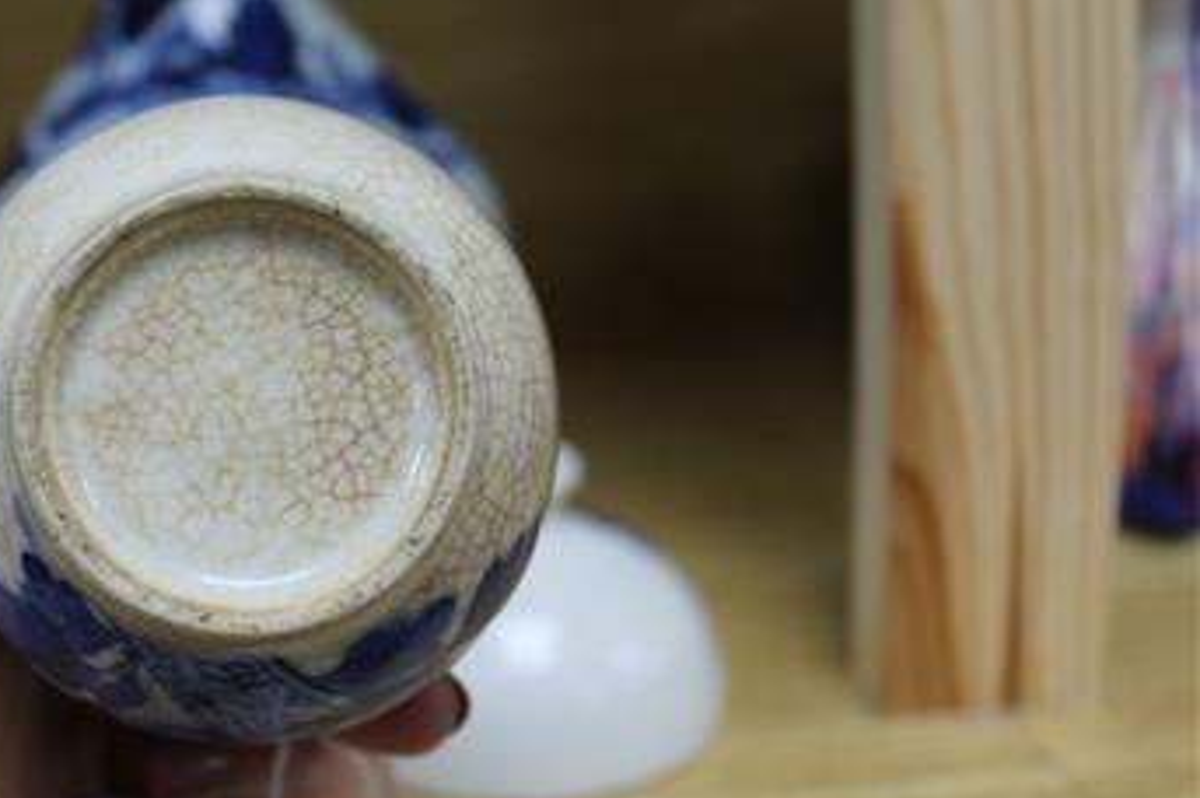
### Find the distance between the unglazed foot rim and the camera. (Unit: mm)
405

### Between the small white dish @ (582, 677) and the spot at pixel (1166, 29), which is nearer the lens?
small white dish @ (582, 677)

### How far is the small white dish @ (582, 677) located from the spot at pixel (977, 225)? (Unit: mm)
120

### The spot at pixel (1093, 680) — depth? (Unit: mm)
613

